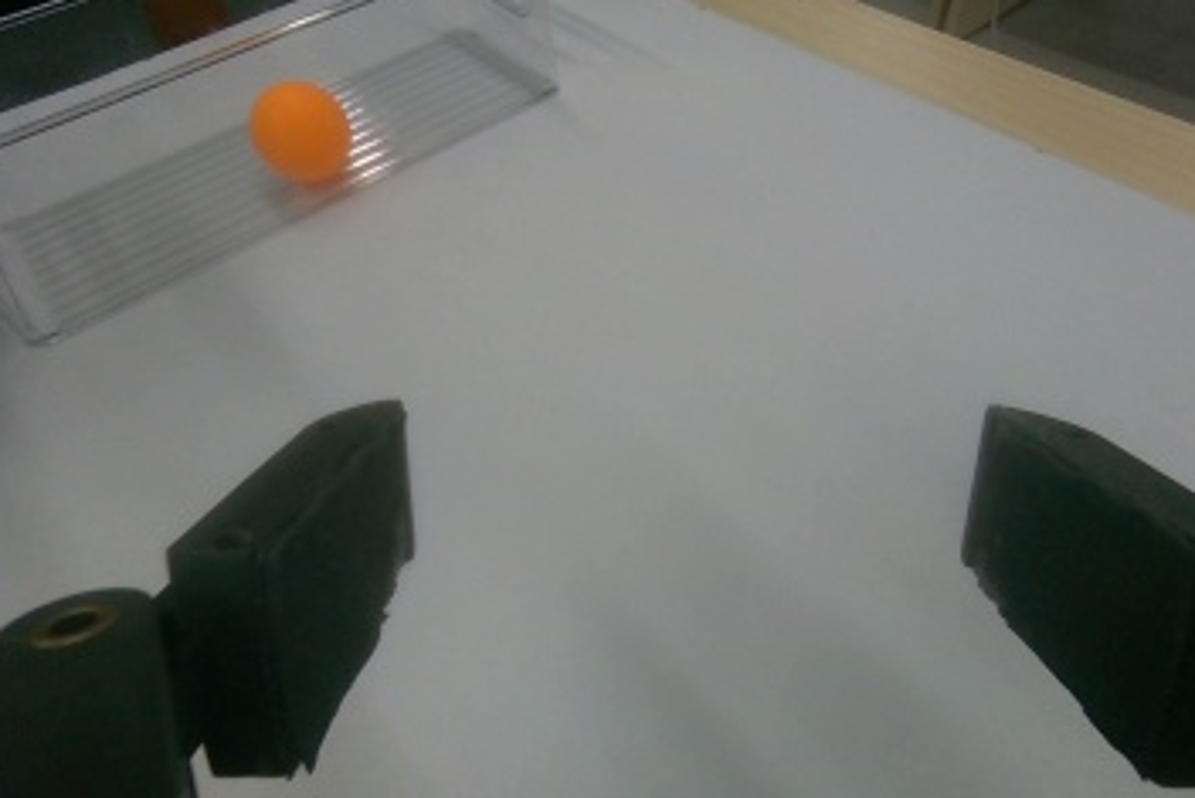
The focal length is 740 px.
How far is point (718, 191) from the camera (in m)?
0.31
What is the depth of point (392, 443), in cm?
7.2
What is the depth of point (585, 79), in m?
0.37
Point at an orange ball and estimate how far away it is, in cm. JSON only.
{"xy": [300, 117], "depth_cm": 29.5}
